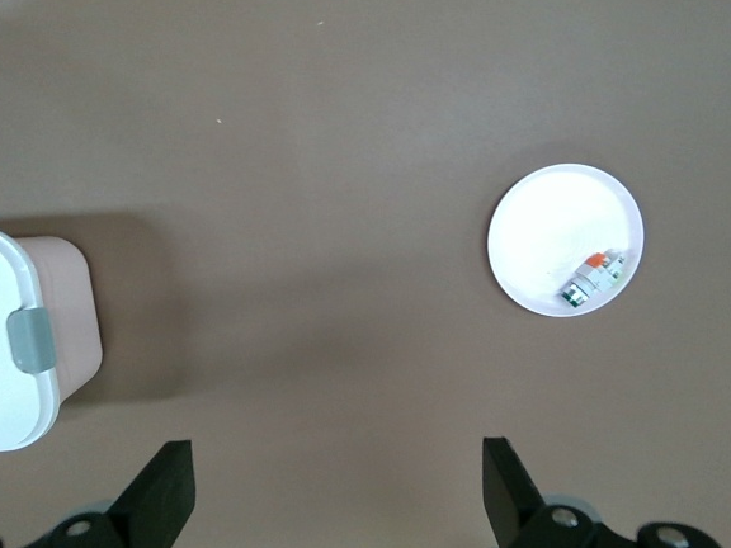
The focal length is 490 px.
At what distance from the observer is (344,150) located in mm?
597

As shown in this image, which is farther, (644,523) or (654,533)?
(644,523)

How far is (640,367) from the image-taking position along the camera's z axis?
0.62 meters

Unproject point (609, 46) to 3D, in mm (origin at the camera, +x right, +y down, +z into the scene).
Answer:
(284, -265, 561)

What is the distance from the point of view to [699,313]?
23.97 inches

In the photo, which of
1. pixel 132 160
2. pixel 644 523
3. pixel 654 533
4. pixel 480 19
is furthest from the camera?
pixel 644 523

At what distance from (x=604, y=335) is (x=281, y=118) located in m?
0.49

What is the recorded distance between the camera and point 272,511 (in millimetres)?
686

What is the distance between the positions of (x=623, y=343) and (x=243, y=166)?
1.736 feet

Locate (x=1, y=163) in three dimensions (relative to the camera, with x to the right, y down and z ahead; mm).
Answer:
(-461, -141, 620)

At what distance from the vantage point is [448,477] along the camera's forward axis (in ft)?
2.17

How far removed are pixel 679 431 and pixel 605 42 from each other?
50.1 centimetres

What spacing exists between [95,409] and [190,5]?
1.761ft

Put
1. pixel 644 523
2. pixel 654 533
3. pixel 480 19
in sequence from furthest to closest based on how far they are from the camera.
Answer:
1. pixel 644 523
2. pixel 480 19
3. pixel 654 533

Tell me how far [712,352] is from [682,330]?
0.05 meters

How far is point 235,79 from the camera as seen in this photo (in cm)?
58.9

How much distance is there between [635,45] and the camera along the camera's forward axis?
56.0cm

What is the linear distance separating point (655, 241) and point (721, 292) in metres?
0.11

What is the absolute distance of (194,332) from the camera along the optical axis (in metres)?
0.65

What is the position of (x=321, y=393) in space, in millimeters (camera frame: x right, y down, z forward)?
(-58, 158, 651)

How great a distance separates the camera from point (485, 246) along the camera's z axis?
1.996 ft

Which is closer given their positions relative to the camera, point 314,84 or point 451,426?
point 314,84

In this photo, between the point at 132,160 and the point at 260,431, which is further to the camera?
the point at 260,431
